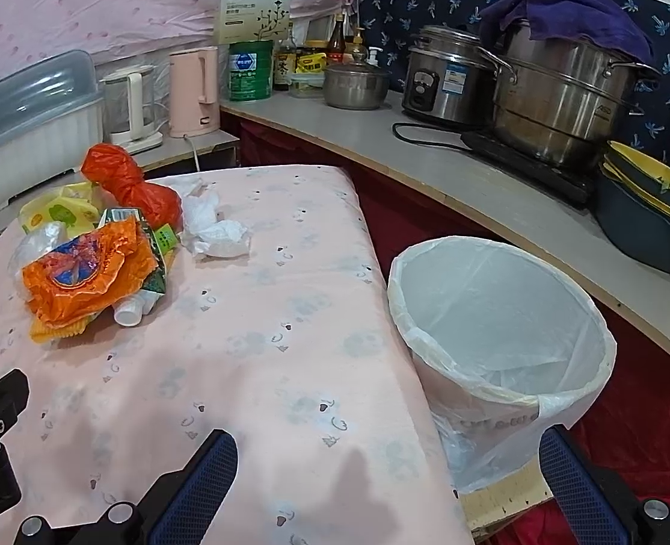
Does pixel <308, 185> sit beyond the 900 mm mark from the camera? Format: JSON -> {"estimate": false}
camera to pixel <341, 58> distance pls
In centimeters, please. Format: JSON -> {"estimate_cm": 113.8}
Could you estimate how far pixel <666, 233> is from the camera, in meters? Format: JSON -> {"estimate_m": 0.371}
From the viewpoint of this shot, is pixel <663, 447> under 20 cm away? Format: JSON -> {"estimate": false}
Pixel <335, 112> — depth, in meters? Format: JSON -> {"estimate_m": 0.883}
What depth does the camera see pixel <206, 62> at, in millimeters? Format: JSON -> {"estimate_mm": 782}
